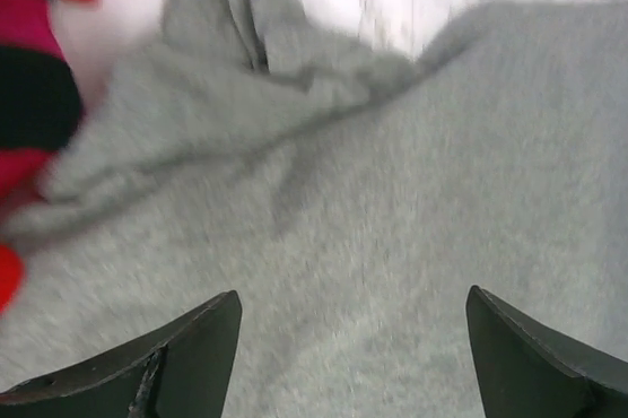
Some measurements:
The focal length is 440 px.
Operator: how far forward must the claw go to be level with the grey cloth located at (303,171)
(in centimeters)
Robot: 16.3 cm.
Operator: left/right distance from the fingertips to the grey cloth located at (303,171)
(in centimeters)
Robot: Left: 3.6 cm.
